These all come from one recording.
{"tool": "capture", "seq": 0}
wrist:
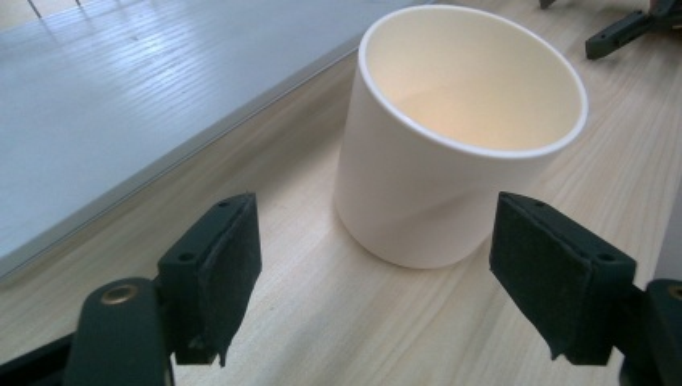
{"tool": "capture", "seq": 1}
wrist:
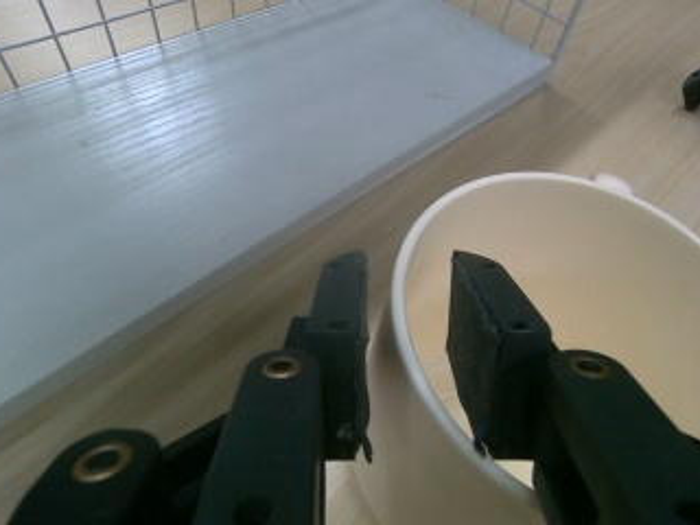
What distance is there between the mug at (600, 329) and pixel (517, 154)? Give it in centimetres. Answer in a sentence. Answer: The straight-line distance between the mug at (600, 329) and pixel (517, 154) is 14.8 centimeters.
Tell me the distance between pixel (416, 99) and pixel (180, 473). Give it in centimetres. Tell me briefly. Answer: The distance from pixel (416, 99) to pixel (180, 473) is 23.9 centimeters.
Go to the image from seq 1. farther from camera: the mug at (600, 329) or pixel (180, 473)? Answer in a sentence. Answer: Of the mug at (600, 329) and pixel (180, 473), the more distant from the viewpoint is the mug at (600, 329).
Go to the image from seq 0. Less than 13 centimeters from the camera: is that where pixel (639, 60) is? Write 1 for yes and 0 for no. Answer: 0
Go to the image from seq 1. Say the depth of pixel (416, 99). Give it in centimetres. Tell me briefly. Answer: Pixel (416, 99) lies at roughly 26.4 centimeters from the camera.
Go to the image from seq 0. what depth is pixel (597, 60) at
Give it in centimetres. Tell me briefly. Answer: Pixel (597, 60) is at a depth of 30.1 centimeters.
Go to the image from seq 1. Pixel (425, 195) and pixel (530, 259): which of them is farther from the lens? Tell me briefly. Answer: For pixel (425, 195) versus pixel (530, 259), the deeper object is pixel (425, 195).
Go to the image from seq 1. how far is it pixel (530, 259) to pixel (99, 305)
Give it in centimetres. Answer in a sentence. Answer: In the real scene, pixel (530, 259) and pixel (99, 305) are separated by 14.8 centimeters, point to point.
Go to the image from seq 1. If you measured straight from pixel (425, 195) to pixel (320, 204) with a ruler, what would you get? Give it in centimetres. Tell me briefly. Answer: The Euclidean distance from pixel (425, 195) to pixel (320, 204) measures 5.9 centimeters.
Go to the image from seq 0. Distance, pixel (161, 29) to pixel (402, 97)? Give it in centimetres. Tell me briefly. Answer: The Euclidean distance from pixel (161, 29) to pixel (402, 97) measures 17.8 centimeters.
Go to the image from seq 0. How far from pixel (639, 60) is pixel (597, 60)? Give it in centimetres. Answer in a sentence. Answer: In the real scene, pixel (597, 60) and pixel (639, 60) are separated by 4.3 centimeters, point to point.
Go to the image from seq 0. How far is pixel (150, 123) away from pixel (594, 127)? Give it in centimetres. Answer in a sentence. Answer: Measured point to point, pixel (150, 123) and pixel (594, 127) are 29.4 centimeters apart.
